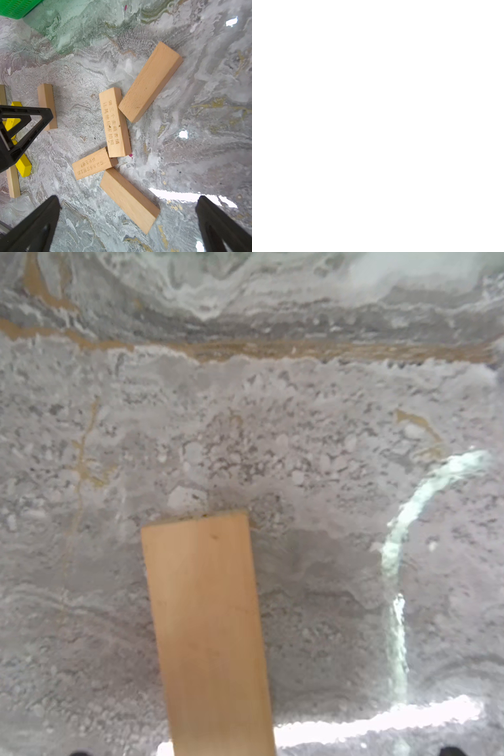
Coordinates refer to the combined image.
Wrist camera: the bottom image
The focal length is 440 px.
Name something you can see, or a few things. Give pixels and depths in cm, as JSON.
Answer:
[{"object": "tan wood block", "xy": [209, 672], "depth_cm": 10.3}]

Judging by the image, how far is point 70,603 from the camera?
0.116 metres

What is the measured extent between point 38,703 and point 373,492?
103 mm

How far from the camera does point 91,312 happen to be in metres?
0.111

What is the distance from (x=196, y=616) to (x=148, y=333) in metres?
0.065

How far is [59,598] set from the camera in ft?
0.380

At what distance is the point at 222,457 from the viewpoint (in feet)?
0.373

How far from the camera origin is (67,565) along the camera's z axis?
0.115m

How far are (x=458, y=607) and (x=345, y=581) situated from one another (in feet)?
0.105

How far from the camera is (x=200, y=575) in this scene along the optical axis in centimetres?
10.1

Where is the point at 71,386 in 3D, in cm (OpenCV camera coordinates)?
(-4.5, -2.7, 11.2)

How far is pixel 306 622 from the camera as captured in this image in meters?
0.117

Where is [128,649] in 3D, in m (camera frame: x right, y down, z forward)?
(-0.032, 0.036, 0.117)

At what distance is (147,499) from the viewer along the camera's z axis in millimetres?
114

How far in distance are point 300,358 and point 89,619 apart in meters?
0.083
